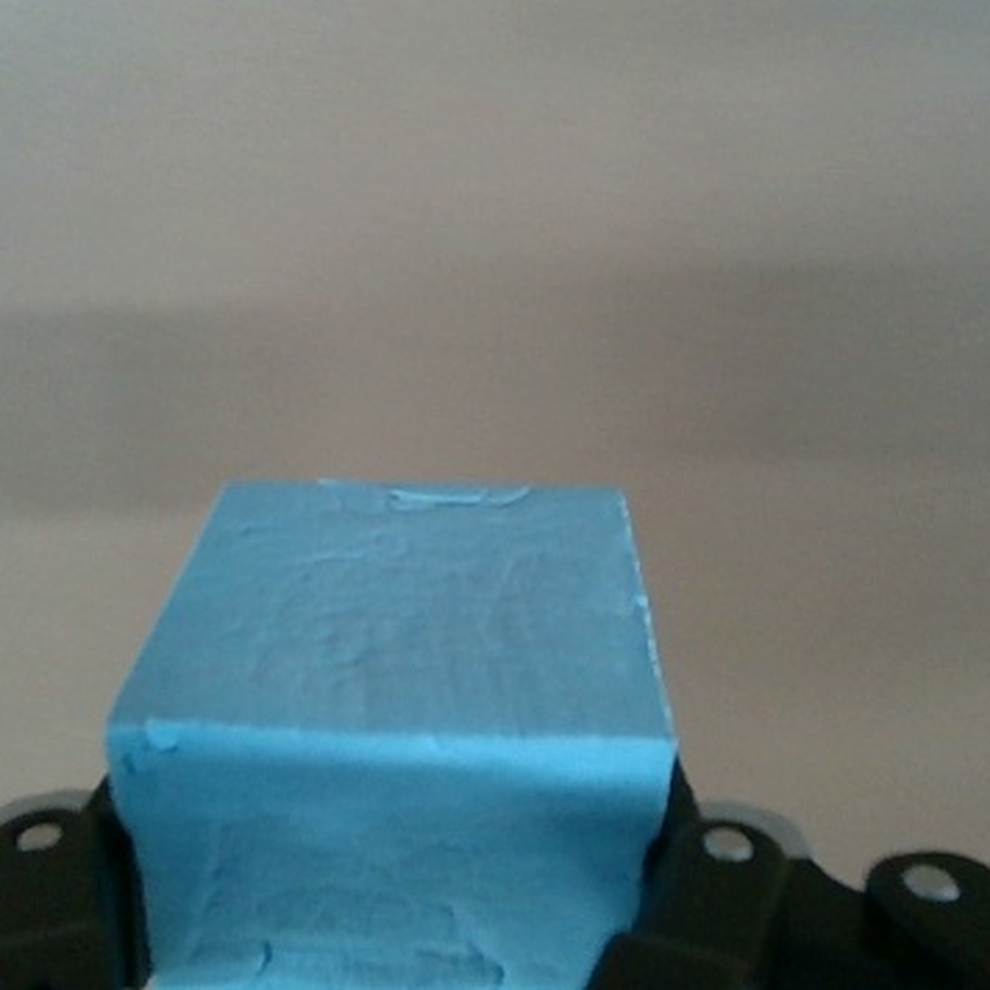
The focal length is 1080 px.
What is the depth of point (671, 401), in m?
0.322
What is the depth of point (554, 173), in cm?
29.7
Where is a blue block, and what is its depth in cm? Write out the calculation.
Position in the image: (393, 735)
Endpoints: (109, 755), (674, 755)
Size in the image = 674 - 109 = 565 px
Actual size ≈ 6.2 cm
Distance = focal length · actual size / size in the image = 1080 · 6.2 / 565 = 11.9 cm
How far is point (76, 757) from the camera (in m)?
0.372
